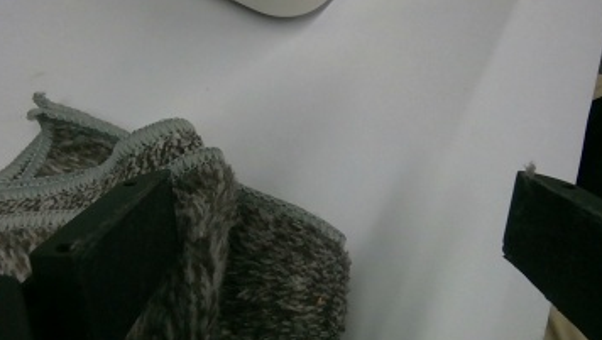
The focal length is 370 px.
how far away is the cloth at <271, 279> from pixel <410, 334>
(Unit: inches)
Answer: About 2.5 inches apart.
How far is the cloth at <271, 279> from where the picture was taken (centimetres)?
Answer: I'd estimate 12.5 centimetres.
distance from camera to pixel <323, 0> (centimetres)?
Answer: 21.3 centimetres from the camera.
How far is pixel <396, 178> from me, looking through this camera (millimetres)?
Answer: Its depth is about 173 millimetres.
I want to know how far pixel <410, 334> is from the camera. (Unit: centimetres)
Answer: 14.6 centimetres.
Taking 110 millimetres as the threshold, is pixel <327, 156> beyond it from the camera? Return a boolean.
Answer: true
